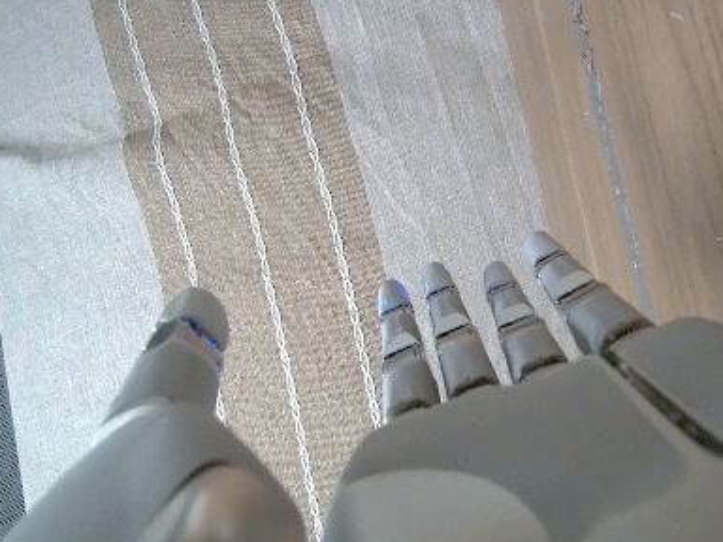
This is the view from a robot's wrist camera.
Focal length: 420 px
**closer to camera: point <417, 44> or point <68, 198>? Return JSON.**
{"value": "point <417, 44>"}

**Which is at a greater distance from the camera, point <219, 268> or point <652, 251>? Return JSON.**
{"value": "point <219, 268>"}

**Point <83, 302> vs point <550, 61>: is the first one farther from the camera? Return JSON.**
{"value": true}

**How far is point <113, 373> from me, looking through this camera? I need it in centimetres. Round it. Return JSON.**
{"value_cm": 66}

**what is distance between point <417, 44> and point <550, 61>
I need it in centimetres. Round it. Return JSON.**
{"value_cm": 25}

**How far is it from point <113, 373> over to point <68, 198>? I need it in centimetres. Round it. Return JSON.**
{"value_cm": 25}

